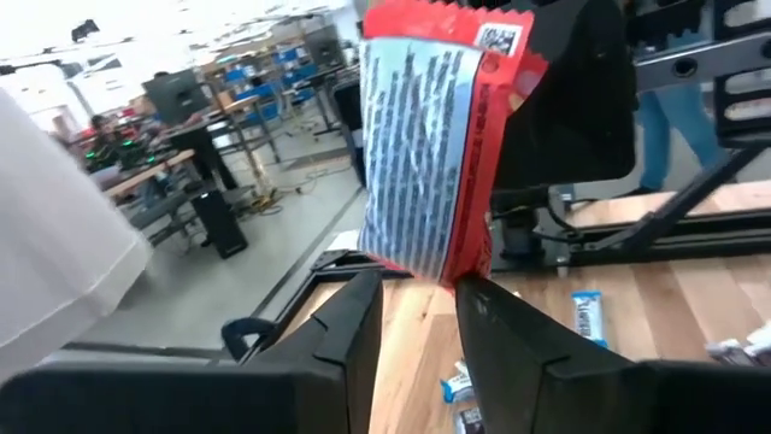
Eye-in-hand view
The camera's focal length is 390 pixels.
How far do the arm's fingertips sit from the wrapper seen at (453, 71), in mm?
60 mm
